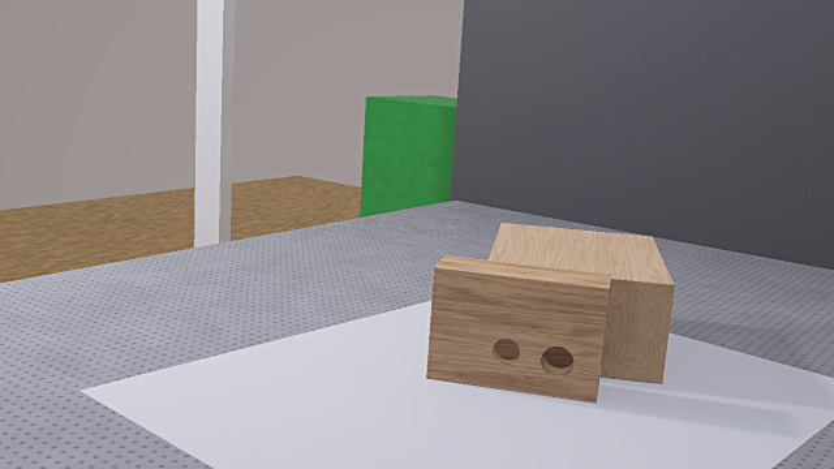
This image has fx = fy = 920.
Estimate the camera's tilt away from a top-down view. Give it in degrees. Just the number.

78

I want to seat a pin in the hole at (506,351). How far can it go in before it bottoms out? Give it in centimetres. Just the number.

1.4

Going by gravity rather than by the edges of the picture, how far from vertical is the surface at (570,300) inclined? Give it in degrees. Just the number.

0

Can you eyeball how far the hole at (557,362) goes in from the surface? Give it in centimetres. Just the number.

2.5

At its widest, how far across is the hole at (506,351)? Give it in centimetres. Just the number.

2.4

